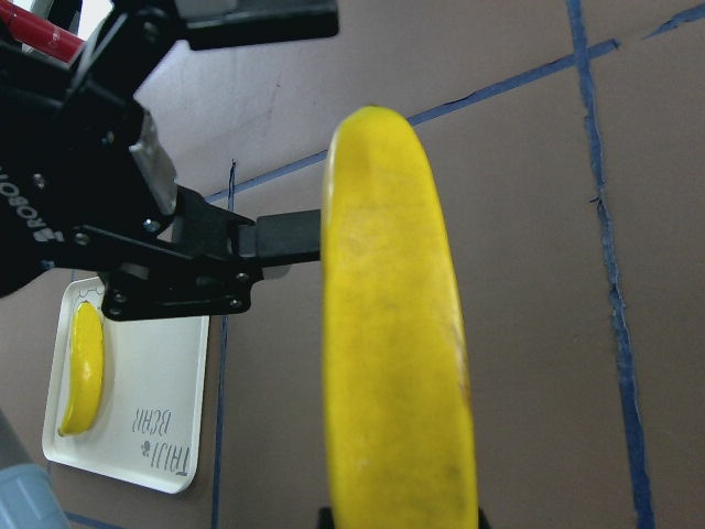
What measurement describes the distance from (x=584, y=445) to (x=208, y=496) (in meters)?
0.385

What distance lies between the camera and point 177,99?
73.0 centimetres

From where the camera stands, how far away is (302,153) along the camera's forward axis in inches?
21.38

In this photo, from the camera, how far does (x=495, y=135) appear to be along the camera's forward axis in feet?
1.330

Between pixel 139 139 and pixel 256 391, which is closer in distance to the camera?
pixel 139 139

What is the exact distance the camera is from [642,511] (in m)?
0.298

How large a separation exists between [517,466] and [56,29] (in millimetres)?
1257

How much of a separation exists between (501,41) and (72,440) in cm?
74.9

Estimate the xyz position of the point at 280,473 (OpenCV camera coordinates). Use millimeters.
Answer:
(-69, 197, 478)

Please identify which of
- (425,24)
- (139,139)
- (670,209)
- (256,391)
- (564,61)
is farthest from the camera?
(256,391)

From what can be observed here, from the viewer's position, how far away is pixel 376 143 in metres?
0.138

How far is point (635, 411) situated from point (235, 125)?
0.520 meters

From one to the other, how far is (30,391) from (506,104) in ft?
2.850

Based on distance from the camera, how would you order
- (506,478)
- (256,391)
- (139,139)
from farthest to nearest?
(256,391)
(506,478)
(139,139)

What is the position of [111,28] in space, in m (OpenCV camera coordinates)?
(-0.074, -0.071, 0.154)

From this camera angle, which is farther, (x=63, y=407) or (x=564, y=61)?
(x=63, y=407)

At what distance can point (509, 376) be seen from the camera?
1.188 feet

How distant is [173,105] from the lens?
0.734 m

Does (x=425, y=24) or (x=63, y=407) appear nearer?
(x=425, y=24)

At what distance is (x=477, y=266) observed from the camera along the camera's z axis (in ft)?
1.291

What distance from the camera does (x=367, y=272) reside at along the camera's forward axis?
121 millimetres

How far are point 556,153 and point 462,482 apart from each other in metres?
0.318

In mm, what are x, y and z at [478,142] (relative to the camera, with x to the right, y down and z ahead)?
(101, -97, 413)
